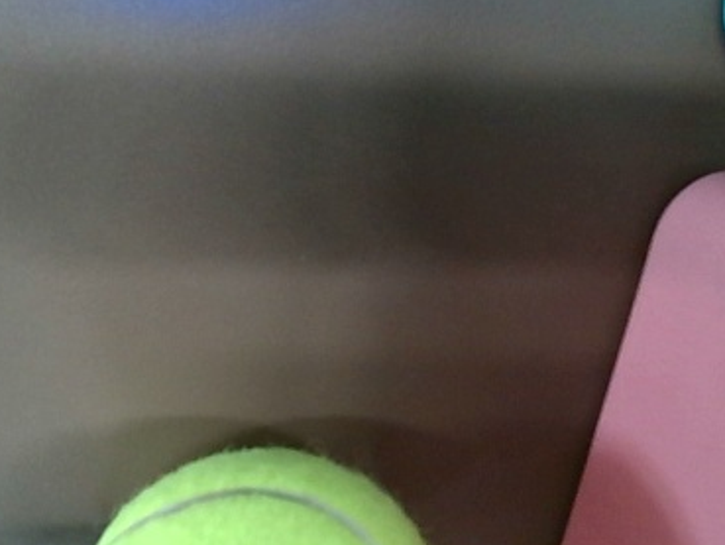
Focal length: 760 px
Question: What is the range offset of the point at (87, 502) behind the point at (183, 496)?
a) 9.0 cm
b) 2.4 cm
c) 5.8 cm
d) 3.8 cm
Answer: b

Question: depth from camera for the point at (637, 286)
a) 15.1 cm
b) 23.5 cm
Answer: a

Question: I want to know how far the point at (10, 242) is from the camera.
a) 3.2 cm
b) 23.7 cm
c) 6.3 cm
d) 12.2 cm
Answer: d

Question: Is the point at (207, 302) farther from the camera than the point at (537, 496), or is it the other way around?
a) the point at (537, 496)
b) the point at (207, 302)
Answer: a

Question: Distance, the point at (380, 494) to the point at (537, 496)?
a) 9.0 cm
b) 5.4 cm
Answer: b

Question: How far is the point at (183, 496) to the point at (10, 242)?
a) 5.0 cm
b) 2.4 cm
Answer: a

Question: What depth would a depth sensor at the camera report for the point at (380, 494)?
a) 13.1 cm
b) 8.0 cm
c) 4.8 cm
Answer: a

